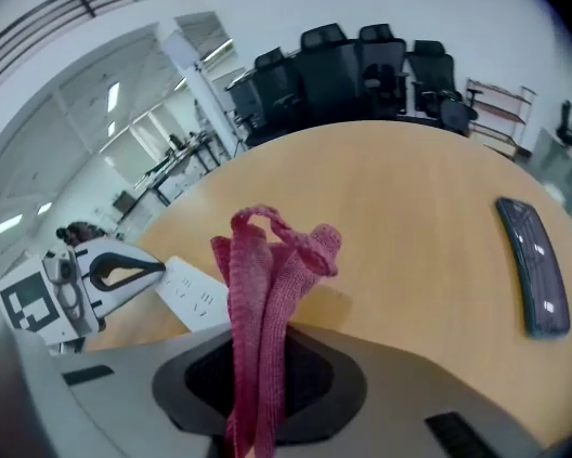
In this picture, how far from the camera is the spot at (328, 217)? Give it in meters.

0.196m

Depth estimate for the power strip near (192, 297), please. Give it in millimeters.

154mm

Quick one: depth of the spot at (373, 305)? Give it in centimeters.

12.1cm

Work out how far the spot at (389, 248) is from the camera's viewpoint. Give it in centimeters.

14.8cm

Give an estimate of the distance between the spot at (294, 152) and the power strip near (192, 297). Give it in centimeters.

32.6cm

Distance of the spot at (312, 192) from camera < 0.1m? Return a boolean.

false

